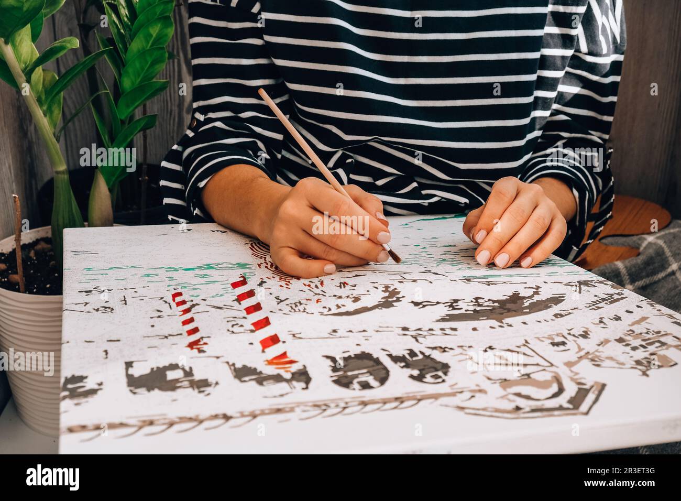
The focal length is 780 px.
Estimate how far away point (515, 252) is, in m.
0.56
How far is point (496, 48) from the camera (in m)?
0.67
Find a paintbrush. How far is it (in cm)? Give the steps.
Pixel: (315, 158)
Endpoints: (259, 88), (399, 262)
Size in pixels = √((399 - 259)² + (262 - 88)²) = 223 px
Physical size ≈ 16.0 cm
Depth = focal length × physical size / size in pixels = 780 × 16.0 / 223 = 56.0 cm
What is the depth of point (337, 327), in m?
0.46
